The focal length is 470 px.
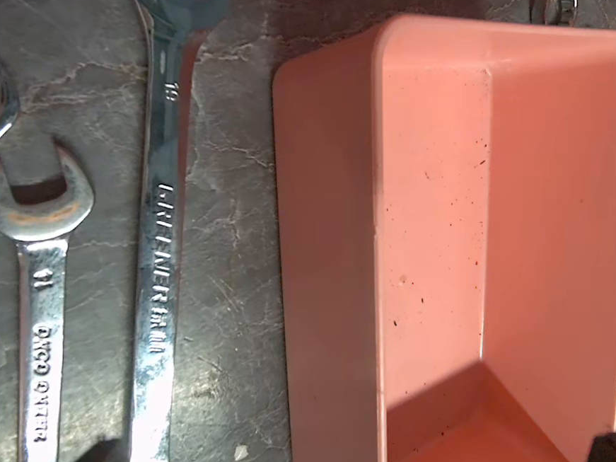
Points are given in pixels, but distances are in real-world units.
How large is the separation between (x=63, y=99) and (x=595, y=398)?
0.265m

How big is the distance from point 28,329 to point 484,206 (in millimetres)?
224

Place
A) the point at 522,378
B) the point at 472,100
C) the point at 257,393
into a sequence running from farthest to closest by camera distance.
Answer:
the point at 522,378, the point at 472,100, the point at 257,393

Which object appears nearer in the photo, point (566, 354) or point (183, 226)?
point (183, 226)

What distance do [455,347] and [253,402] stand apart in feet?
0.415

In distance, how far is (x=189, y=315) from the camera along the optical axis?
207 mm

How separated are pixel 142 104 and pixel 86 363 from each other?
0.302 ft

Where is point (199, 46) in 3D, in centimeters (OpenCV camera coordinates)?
(-4.0, -6.6, 18.2)

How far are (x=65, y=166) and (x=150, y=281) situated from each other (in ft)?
0.158

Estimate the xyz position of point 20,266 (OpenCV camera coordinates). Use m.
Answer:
(-0.093, 0.010, 0.170)

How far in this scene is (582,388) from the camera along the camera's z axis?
9.35 inches

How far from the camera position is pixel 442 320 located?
0.276 meters

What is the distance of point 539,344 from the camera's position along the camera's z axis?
0.257m

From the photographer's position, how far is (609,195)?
0.208 metres

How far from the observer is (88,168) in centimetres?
17.5

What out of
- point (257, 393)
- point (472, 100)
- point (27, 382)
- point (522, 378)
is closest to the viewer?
point (27, 382)

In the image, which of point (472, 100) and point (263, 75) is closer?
point (263, 75)

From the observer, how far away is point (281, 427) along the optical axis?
241mm

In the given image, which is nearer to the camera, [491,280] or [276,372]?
[276,372]

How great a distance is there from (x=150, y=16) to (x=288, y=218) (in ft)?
0.288

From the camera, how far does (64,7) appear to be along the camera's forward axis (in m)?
0.160

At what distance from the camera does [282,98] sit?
18.9 cm

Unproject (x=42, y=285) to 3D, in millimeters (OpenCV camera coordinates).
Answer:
(-88, 16, 173)
